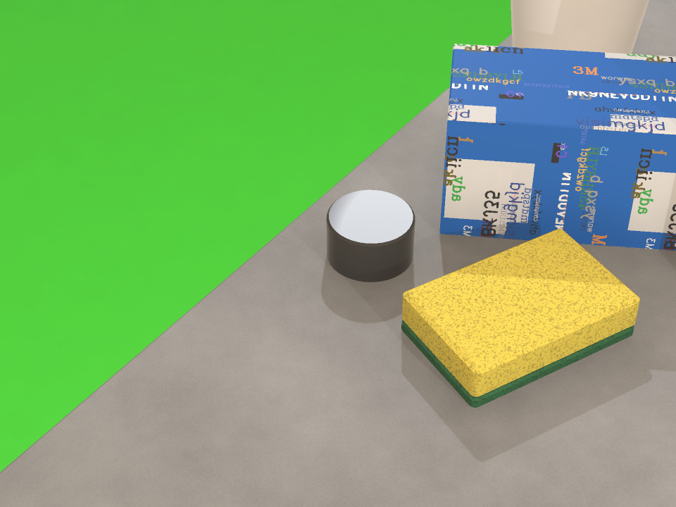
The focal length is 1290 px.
Query: Length of the straight line joining the point at x=305, y=450 and the sponge near x=517, y=316? Reply in plain English.
Result: The distance is about 113 millimeters.
Query: I want to know how far the sponge near x=517, y=316 is from the camera. Reply in plain English.
Result: About 576 millimeters from the camera.
Query: Is the point at x=303, y=205 at a shallower depth than the point at x=556, y=190? (yes/no)
Result: No
